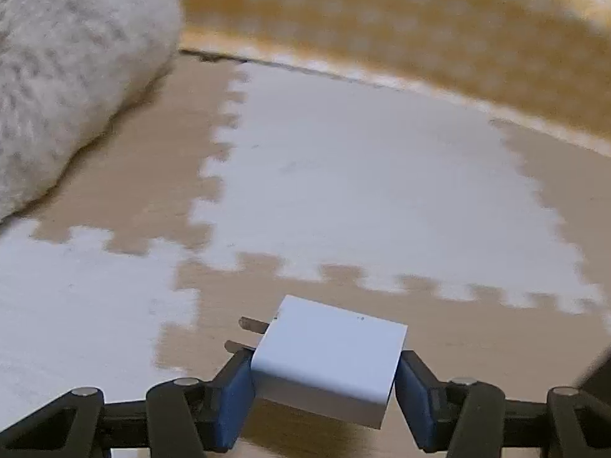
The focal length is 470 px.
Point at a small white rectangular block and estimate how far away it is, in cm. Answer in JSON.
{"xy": [321, 359], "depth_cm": 13.5}
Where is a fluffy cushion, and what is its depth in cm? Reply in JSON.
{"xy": [2, 2], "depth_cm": 16.5}
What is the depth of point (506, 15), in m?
0.407
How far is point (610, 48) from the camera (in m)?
0.419
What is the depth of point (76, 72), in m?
0.226
